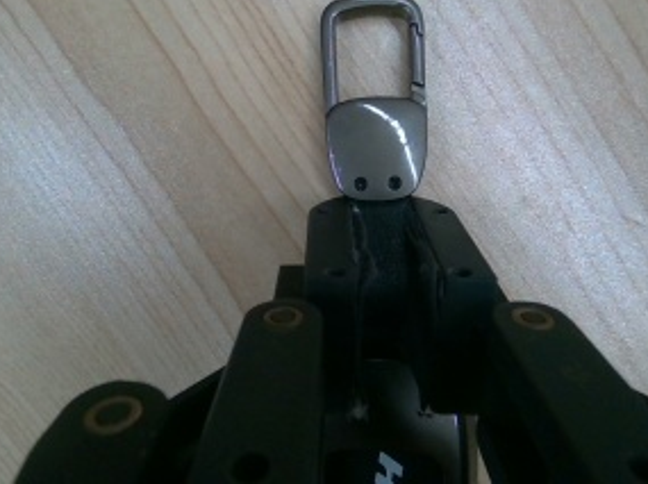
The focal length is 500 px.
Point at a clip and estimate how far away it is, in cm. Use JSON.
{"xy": [374, 85], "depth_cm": 10.7}
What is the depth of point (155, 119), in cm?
10.9
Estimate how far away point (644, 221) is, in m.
0.109
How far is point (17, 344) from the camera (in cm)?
11.4
